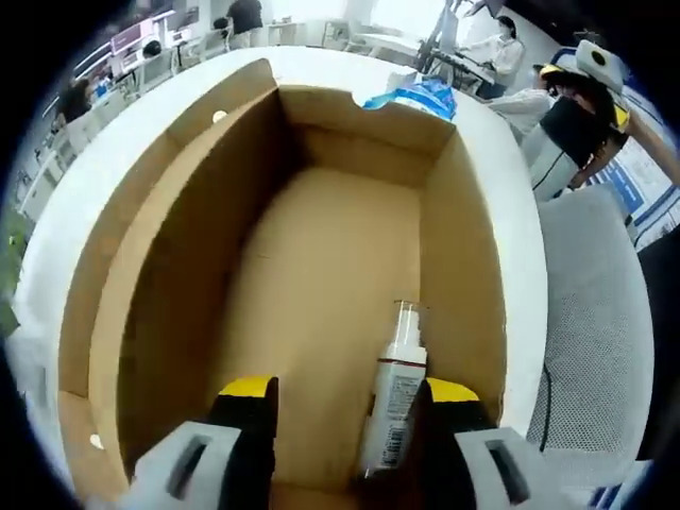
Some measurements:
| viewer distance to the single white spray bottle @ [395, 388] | 11.7 centimeters |
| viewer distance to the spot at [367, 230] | 18.7 centimeters |
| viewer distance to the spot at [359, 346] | 15.1 centimeters |
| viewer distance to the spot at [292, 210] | 18.3 centimeters |
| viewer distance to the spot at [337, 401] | 13.4 centimeters |
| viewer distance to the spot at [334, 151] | 18.4 centimeters |
